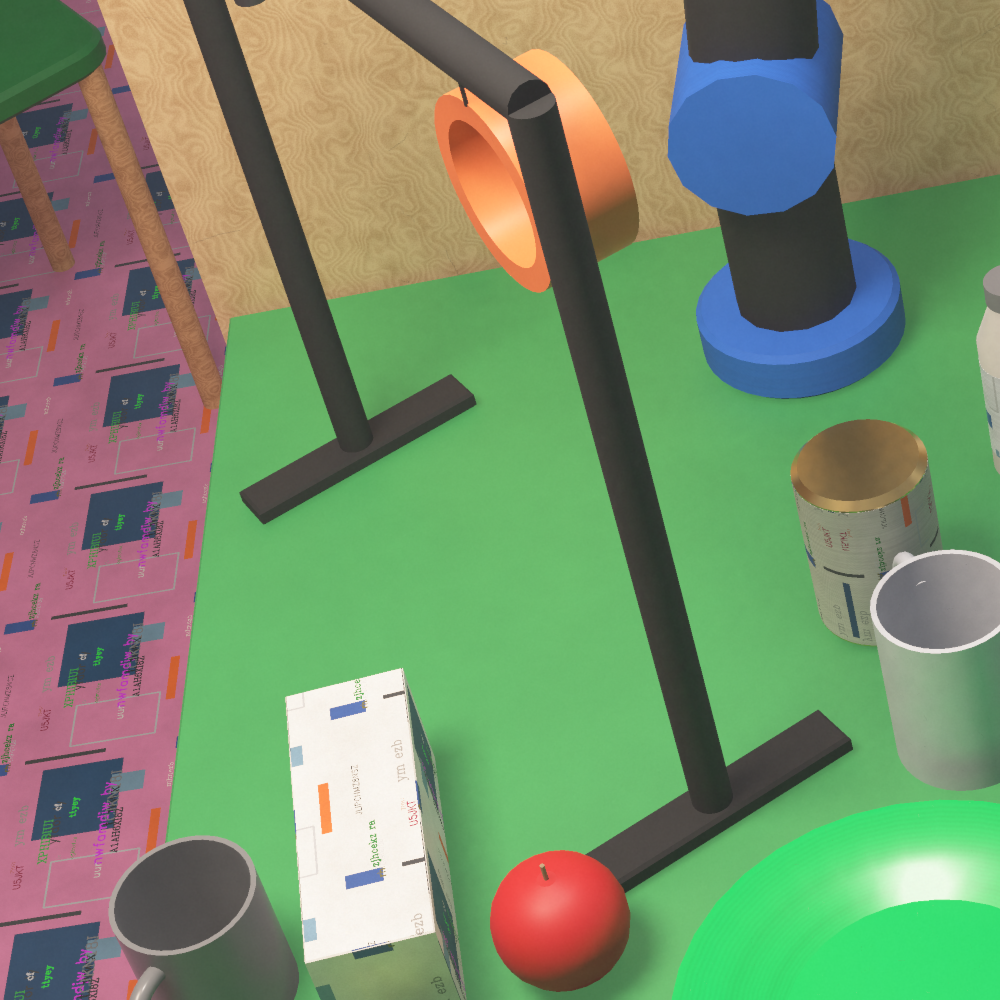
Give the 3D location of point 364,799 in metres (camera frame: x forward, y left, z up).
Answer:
(1.402, 0.070, -0.155)

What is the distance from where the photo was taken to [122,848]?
2459 mm

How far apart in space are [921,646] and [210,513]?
19.86 inches

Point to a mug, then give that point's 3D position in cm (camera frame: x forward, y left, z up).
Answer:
(942,683), at (136.0, -22.2, -9.2)

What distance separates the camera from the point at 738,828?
56.22 inches

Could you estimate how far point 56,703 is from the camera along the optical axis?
8.615 feet

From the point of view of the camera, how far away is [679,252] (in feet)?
5.967

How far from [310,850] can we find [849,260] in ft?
1.760

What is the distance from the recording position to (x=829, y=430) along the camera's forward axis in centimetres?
147.9

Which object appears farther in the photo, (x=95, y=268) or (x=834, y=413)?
(x=95, y=268)

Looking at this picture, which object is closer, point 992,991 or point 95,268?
point 992,991

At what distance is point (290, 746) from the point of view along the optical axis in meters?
1.443

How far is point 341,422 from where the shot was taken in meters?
1.703

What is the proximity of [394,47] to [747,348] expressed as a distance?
30.6 cm

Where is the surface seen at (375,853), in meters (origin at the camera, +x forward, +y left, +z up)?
(1.372, 0.063, -0.179)

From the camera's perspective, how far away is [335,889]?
1.360 m

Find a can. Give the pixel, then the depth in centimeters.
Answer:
(861, 515), 143.3 centimeters

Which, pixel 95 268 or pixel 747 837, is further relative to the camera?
pixel 95 268

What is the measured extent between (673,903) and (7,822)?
1.248 m
